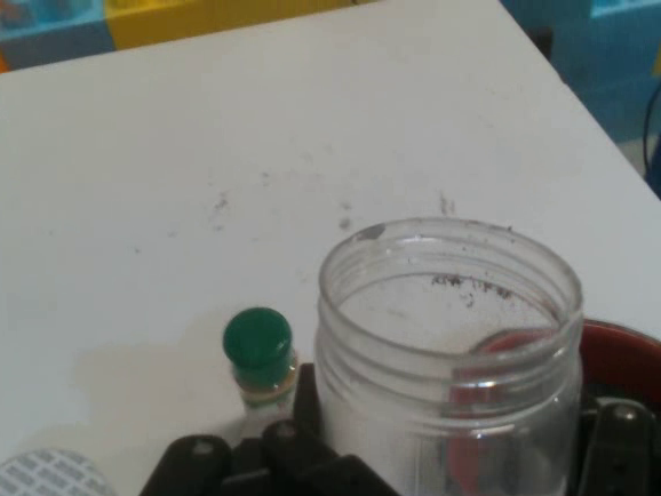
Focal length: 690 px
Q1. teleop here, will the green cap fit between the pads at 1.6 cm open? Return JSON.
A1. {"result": false}

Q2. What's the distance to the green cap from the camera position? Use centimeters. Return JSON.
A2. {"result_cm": 35.0}

